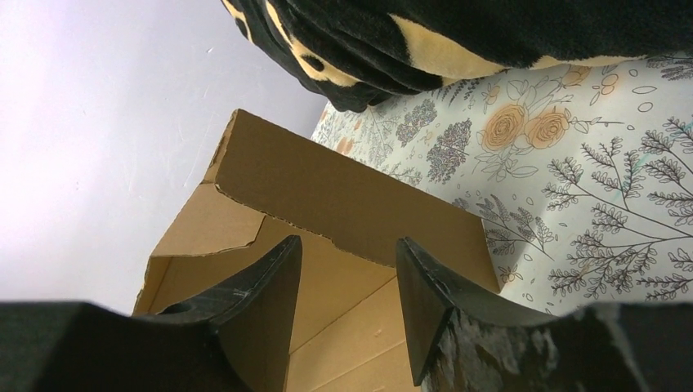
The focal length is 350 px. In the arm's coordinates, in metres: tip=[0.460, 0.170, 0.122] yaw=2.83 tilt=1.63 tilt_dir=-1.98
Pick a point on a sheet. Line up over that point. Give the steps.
Sheet: at (552, 149)
Going straight down, the gripper lands at: (528, 316)
Gap right in the image ~ 0.057 m
Gap up in the image ~ 0.088 m
Image right, in the arm's axes = (cos(yaw), sin(yaw)) = (cos(2.83), sin(2.83)) = (-0.952, 0.307)
Image up, in the arm's axes = (-sin(yaw), cos(yaw)) = (-0.307, -0.952)
Move = gap right * image right + gap up * image up = 0.057 * (-0.952, 0.307) + 0.088 * (-0.307, -0.952) = (-0.081, -0.066) m
Target = tip + move = (0.460, 0.170) + (-0.081, -0.066) = (0.379, 0.104) m
Length of the move = sqrt((-0.081)**2 + (-0.066)**2) = 0.104 m
Lined up already (within 0.02 m)? 0.104 >= 0.02, so no
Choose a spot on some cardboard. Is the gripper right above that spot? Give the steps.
Cardboard: at (282, 188)
Going straight down, the gripper lands at: (528, 316)
Gap right in the image ~ -0.012 m
Gap up in the image ~ 0.029 m
Image right, in the arm's axes = (cos(yaw), sin(yaw)) = (cos(2.83), sin(2.83)) = (-0.952, 0.307)
Image up, in the arm's axes = (-sin(yaw), cos(yaw)) = (-0.307, -0.952)
Move = gap right * image right + gap up * image up = -0.012 * (-0.952, 0.307) + 0.029 * (-0.307, -0.952) = (0.003, -0.031) m
Target = tip + move = (0.460, 0.170) + (0.003, -0.031) = (0.463, 0.139) m
Length of the move = sqrt(0.003**2 + (-0.031)**2) = 0.031 m
Lined up (within 0.02 m)? 0.031 >= 0.02, so no
